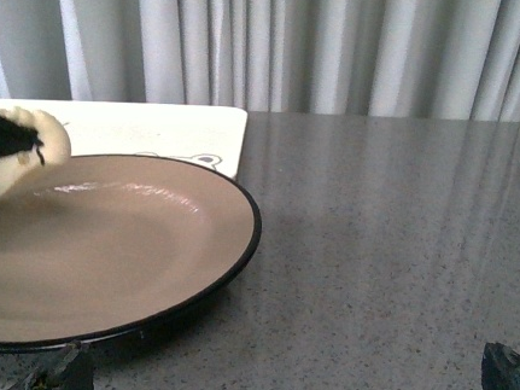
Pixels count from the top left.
[INFO] gap fingertips the large round beige-tan plate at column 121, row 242 (centimetres): 24.0
